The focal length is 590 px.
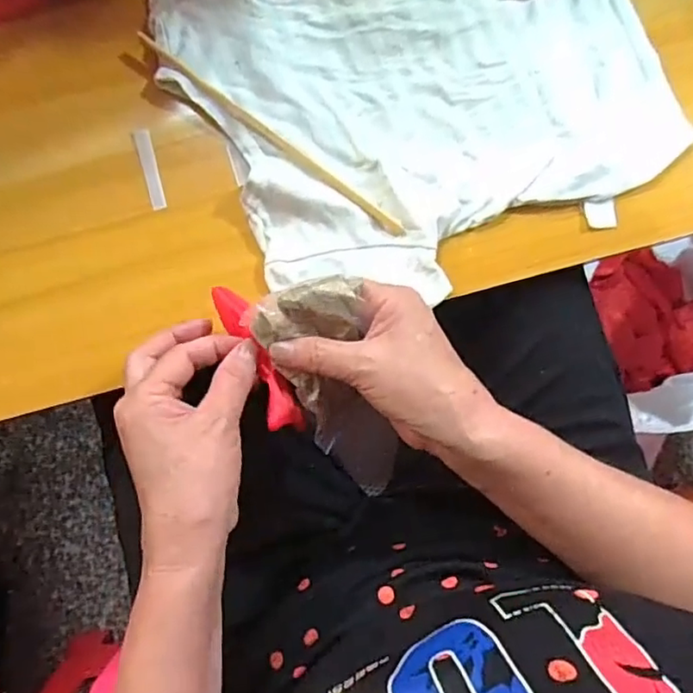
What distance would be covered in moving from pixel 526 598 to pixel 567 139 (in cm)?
31.2

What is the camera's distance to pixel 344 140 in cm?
41.0

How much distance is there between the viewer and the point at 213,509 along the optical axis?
0.296m

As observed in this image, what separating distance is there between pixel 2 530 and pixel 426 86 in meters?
0.845

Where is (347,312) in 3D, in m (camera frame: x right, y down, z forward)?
(0.001, -0.019, 0.329)

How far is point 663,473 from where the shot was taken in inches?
34.08

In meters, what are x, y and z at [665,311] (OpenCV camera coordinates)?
(0.435, -0.048, 0.805)

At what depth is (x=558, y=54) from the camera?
42.4 centimetres

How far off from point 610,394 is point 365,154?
0.252 m

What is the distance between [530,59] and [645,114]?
89 mm

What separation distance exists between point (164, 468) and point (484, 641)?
169 mm

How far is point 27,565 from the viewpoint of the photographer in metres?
0.863

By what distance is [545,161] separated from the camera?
0.412 m

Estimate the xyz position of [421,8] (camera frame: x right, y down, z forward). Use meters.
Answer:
(0.054, -0.244, 0.427)

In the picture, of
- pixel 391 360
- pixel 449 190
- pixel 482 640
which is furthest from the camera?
pixel 449 190

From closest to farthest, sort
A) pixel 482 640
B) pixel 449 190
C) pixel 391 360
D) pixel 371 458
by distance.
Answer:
pixel 482 640, pixel 391 360, pixel 449 190, pixel 371 458

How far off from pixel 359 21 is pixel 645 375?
611 millimetres

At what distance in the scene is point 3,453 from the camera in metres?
0.876

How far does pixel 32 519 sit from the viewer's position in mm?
879

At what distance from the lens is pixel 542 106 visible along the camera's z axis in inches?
16.51

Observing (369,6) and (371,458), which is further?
(371,458)

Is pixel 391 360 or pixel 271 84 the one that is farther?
pixel 271 84

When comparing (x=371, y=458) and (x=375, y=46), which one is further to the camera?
(x=371, y=458)
